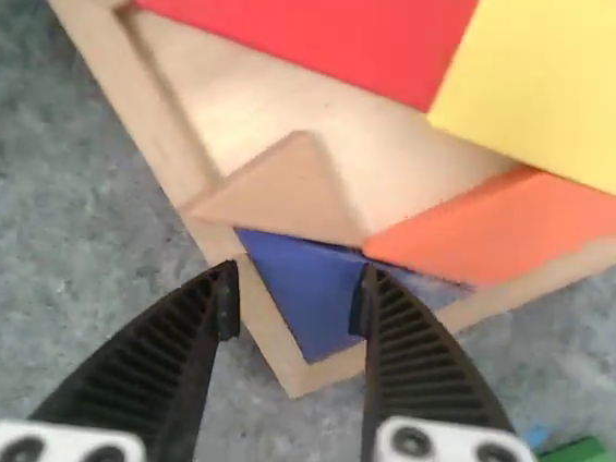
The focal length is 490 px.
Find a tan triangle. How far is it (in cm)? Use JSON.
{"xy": [286, 192], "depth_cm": 11.8}
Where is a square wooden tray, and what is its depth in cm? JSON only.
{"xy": [201, 101], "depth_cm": 11.5}
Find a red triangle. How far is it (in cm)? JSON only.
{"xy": [371, 14], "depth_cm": 10.4}
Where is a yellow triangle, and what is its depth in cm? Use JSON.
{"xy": [528, 90], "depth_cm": 11.3}
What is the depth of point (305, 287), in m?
0.130
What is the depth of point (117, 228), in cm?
12.8
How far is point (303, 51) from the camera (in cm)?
10.5
